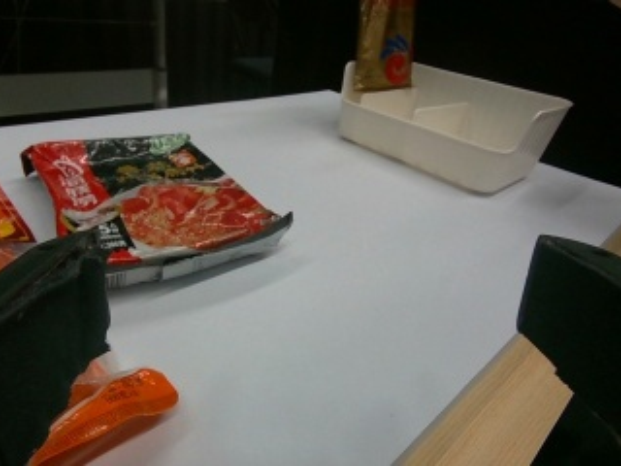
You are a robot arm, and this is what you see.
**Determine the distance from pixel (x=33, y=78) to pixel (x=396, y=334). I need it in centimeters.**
180.6

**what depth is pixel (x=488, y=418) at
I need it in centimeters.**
23.5

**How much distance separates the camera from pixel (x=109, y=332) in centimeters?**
21.8

